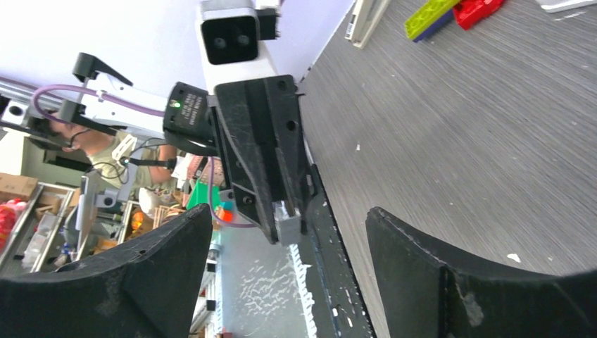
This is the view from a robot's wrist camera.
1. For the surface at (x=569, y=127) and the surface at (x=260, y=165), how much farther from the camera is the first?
Around 6.9 cm
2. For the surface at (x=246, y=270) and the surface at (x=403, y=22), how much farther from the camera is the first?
Around 23.0 cm
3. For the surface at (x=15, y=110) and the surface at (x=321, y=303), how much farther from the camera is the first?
Around 23.7 cm
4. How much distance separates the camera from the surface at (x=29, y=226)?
Around 332.6 cm
